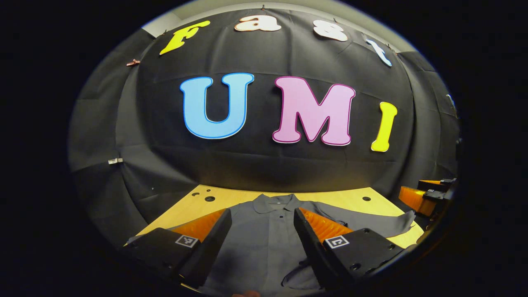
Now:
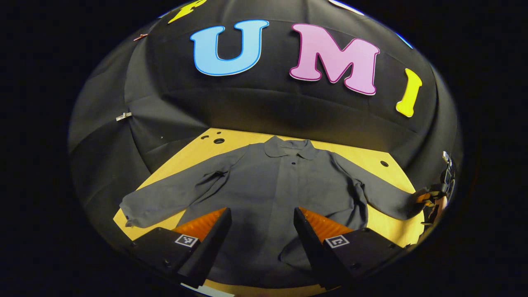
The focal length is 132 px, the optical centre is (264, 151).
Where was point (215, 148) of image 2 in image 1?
[206, 205]
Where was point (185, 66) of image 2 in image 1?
[175, 120]
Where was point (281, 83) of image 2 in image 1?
[265, 146]
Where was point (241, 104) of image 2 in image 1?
[229, 165]
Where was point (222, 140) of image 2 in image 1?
[213, 198]
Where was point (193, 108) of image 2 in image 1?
[182, 165]
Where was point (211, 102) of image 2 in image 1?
[200, 162]
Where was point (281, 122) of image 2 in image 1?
[266, 180]
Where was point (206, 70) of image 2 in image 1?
[196, 131]
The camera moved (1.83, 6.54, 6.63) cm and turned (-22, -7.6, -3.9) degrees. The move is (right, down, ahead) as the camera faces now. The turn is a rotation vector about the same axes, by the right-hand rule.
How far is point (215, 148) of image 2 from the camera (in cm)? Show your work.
Match in image 1: (206, 205)
Lens distortion: too large to triangulate
Depth ≈ 56.4 cm
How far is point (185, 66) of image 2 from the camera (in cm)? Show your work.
Match in image 1: (175, 120)
Lens distortion: too large to triangulate
Depth ≈ 40.3 cm
